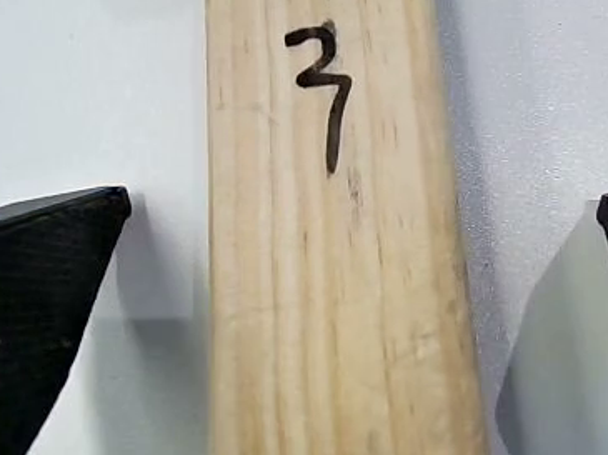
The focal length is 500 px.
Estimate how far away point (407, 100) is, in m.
0.077
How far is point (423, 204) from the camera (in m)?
0.074
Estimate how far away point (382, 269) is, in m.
0.072
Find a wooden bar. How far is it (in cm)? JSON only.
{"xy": [347, 400], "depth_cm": 6.7}
